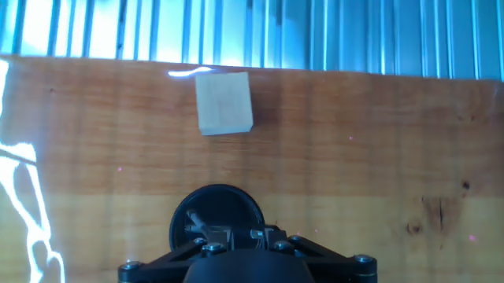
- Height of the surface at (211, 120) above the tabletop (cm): 5.6
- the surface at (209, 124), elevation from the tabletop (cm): 5.6
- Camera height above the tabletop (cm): 43.8
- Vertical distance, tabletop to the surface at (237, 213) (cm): 9.3
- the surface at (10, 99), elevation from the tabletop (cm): 0.0
